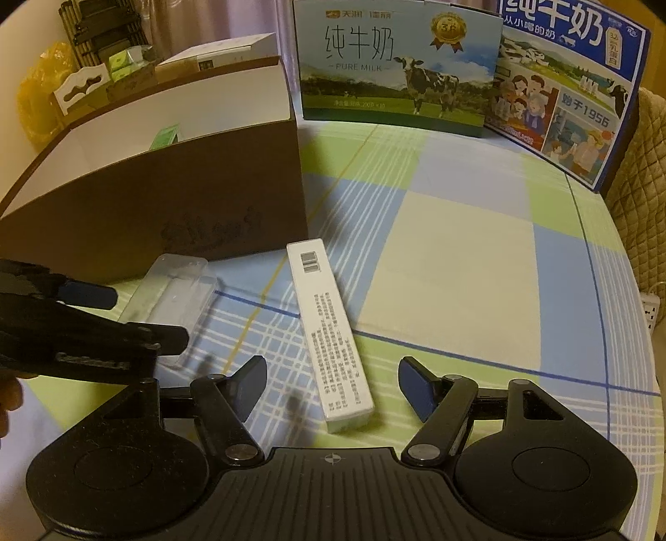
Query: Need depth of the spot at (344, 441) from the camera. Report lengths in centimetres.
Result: 17.5 cm
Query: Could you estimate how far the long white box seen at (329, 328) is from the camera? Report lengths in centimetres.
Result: 17.9 cm
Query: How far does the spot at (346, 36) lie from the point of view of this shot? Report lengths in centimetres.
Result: 31.0 cm
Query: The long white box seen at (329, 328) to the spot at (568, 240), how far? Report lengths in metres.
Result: 0.286 m
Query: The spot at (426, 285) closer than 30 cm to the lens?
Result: yes
